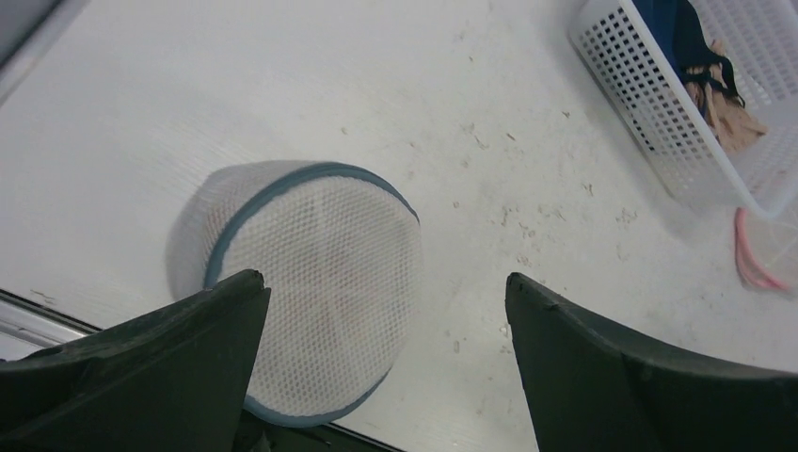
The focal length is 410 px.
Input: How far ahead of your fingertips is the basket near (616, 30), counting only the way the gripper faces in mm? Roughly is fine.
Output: 368
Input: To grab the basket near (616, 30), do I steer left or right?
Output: right
